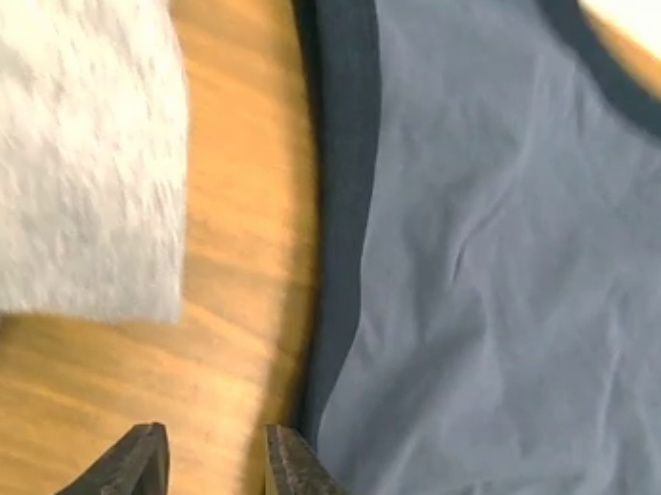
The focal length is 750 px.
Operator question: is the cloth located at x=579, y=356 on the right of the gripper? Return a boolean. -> true
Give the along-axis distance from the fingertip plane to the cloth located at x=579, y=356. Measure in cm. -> 8 centimeters
